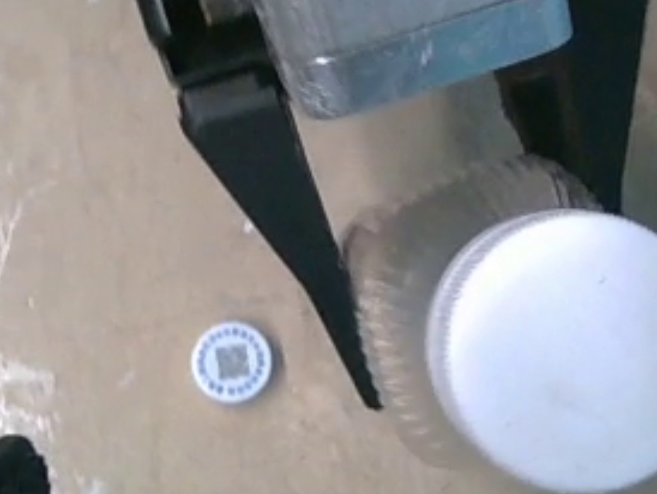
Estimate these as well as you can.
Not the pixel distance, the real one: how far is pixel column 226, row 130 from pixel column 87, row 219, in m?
0.195 meters

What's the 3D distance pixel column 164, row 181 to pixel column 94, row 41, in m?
0.065 meters

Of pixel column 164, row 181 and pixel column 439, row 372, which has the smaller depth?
Pixel column 439, row 372

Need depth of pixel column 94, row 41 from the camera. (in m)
0.380 meters

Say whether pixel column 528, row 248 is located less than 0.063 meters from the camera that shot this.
No

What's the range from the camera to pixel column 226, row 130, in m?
0.183 meters

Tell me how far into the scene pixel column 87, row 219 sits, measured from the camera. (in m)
0.364 meters

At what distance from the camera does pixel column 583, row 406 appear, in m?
0.130 meters

